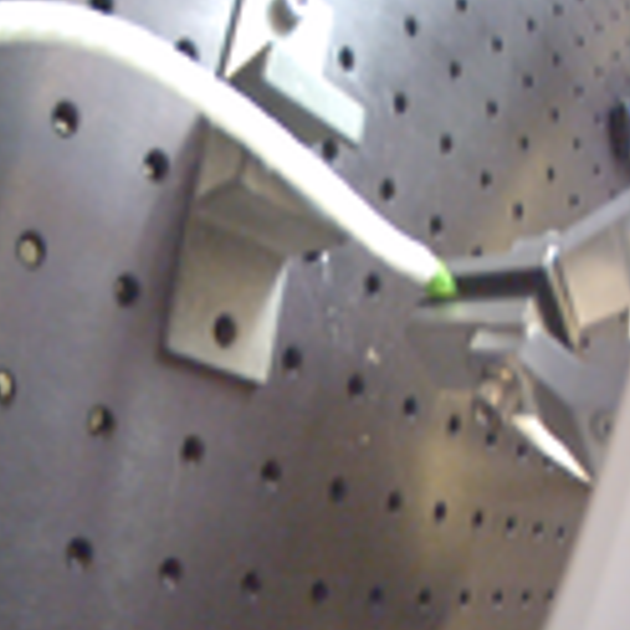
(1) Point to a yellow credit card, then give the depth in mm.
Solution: not in the image
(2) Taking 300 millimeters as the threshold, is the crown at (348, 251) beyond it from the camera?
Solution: not in this picture
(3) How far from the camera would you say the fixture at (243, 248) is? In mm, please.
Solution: 144 millimeters
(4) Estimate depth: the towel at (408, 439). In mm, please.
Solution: towel not found
